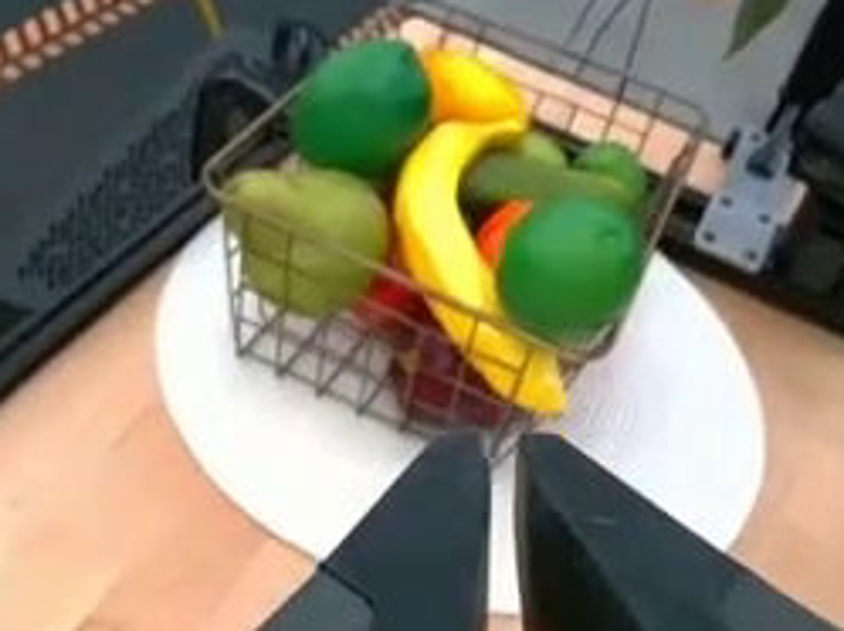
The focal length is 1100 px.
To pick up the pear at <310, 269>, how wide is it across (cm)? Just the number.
7.6
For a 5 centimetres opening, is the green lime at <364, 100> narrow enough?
no
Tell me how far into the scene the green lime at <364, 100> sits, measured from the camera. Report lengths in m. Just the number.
0.587
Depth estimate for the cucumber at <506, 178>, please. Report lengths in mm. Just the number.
640
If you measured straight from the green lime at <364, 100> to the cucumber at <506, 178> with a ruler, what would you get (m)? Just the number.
0.103
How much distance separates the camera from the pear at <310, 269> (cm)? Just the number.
56.4
